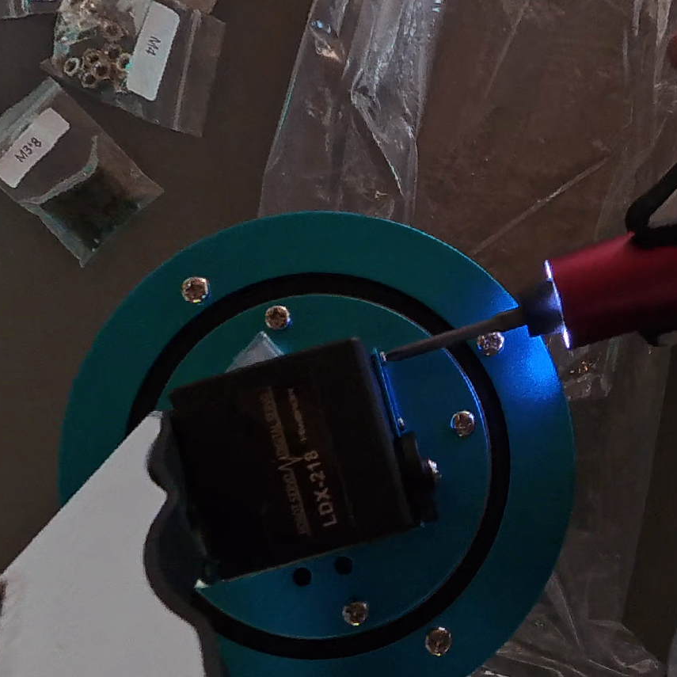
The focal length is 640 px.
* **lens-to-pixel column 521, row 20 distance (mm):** 249
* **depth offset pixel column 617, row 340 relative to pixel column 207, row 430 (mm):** 87
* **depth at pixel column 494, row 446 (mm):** 141
